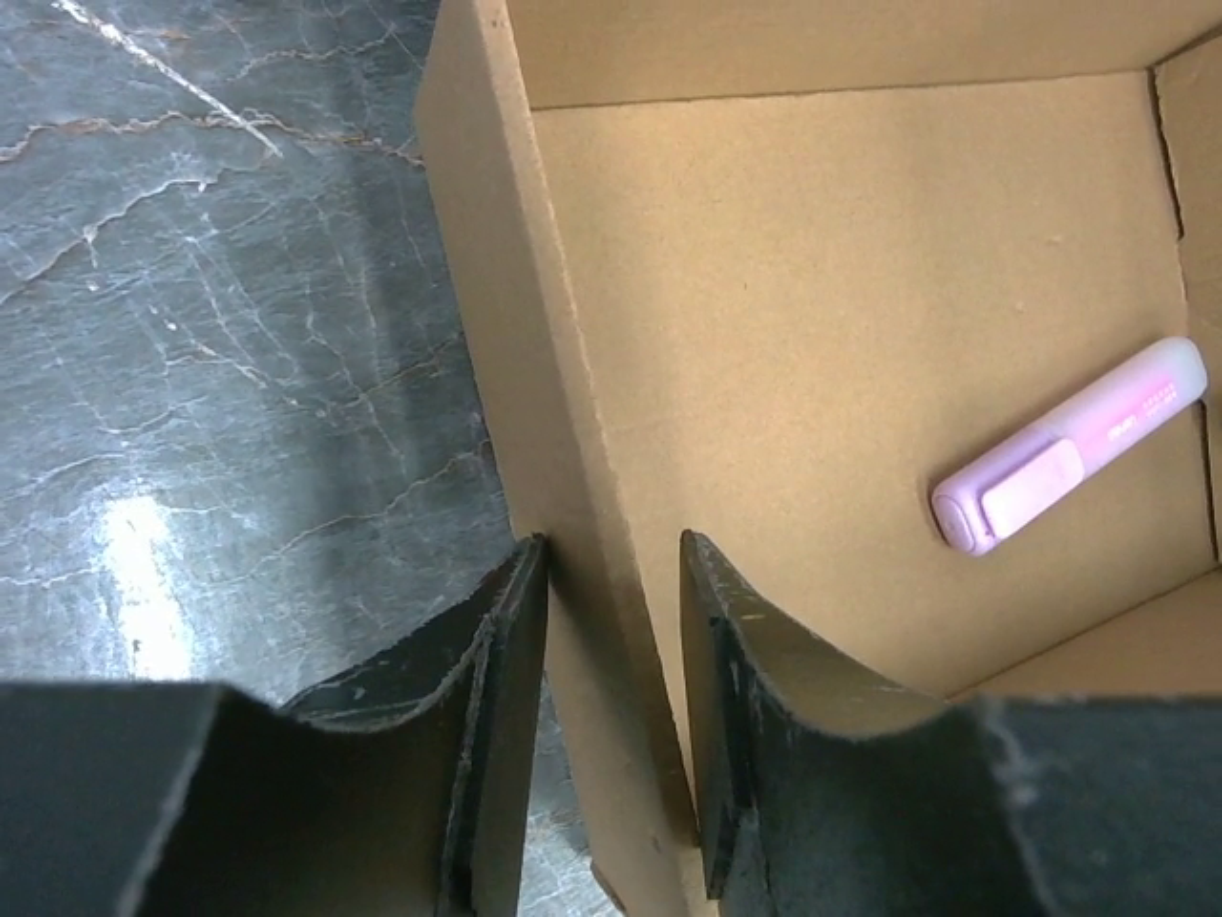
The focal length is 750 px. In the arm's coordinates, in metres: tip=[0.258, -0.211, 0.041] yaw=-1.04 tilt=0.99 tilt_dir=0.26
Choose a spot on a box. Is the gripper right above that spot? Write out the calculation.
Box: pixel (783, 253)
Going straight down, the gripper lands at: (567, 546)
Offset right in the image ≈ 0.058 m
Offset up in the image ≈ 0.075 m
Image right, in the arm's axes = (cos(yaw), sin(yaw)) = (cos(-1.04), sin(-1.04)) = (0.506, -0.862)
Image up, in the arm's axes = (-sin(yaw), cos(yaw)) = (0.862, 0.506)
Move = offset right * image right + offset up * image up = 0.058 * (0.506, -0.862) + 0.075 * (0.862, 0.506) = (0.094, -0.012) m
Target = tip + move = (0.258, -0.211) + (0.094, -0.012) = (0.352, -0.223) m
Length of the move = sqrt(0.094^2 + (-0.012)^2) = 0.095 m
Lined up (within 0.02 m)? 0.095 >= 0.02, so no
